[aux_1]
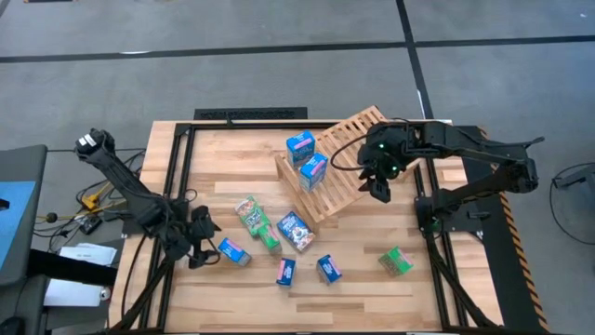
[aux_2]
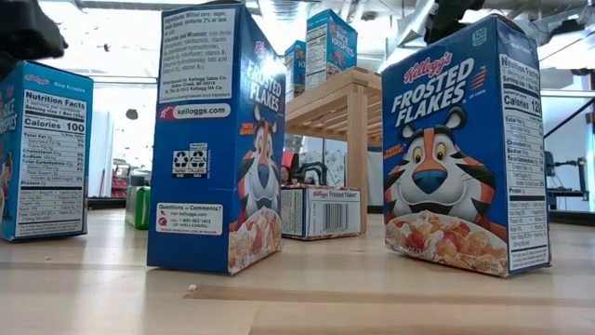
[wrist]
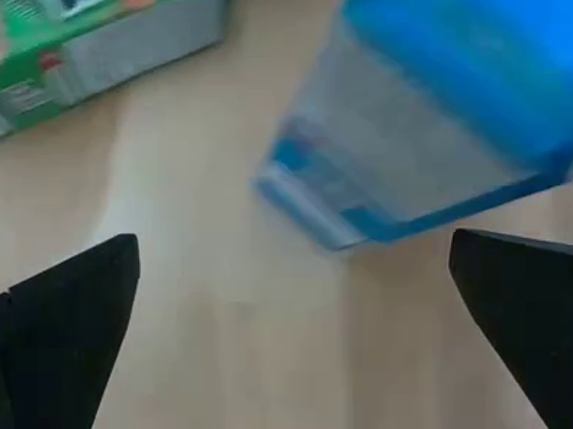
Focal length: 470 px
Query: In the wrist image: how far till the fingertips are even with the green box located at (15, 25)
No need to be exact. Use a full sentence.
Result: Only counting the approach direction, the green box located at (15, 25) is forward of the fingertip plane by 6 cm.
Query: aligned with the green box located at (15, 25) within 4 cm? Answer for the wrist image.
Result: no
